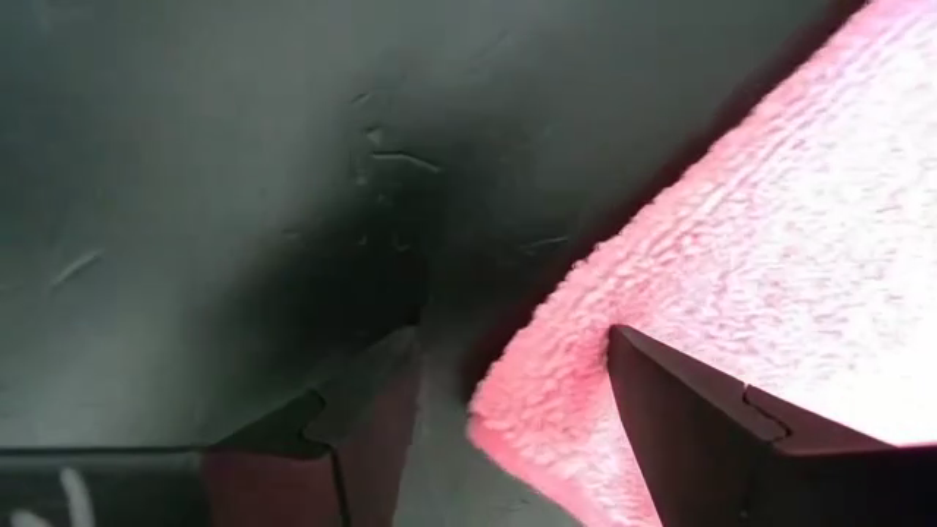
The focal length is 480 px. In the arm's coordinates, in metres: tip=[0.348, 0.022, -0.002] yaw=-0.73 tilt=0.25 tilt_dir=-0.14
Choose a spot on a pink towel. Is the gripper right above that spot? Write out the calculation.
Pink towel: at (769, 270)
Going straight down, the gripper lands at: (515, 350)
Offset right in the image ~ 0.064 m
Offset up in the image ~ 0.016 m
Image right, in the arm's axes = (cos(yaw), sin(yaw)) = (cos(-0.73), sin(-0.73)) = (0.745, -0.667)
Image up, in the arm's axes = (-sin(yaw), cos(yaw)) = (0.667, 0.745)
Move = offset right * image right + offset up * image up = 0.064 * (0.745, -0.667) + 0.016 * (0.667, 0.745) = (0.058, -0.031) m
Target = tip + move = (0.348, 0.022) + (0.058, -0.031) = (0.406, -0.009) m
Length of the move = sqrt(0.058**2 + (-0.031)**2) = 0.066 m
Lined up (within 0.02 m)? 0.066 >= 0.02, so no
